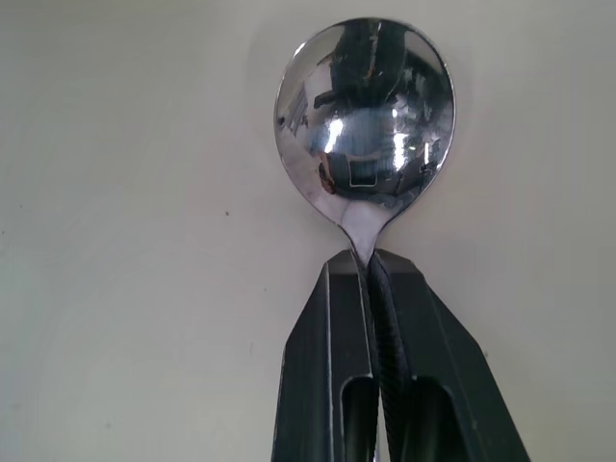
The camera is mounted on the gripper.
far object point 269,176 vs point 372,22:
point 269,176
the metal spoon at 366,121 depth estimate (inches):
3.8
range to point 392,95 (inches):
3.8
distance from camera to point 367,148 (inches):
3.8
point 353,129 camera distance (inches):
3.8
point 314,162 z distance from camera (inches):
3.8
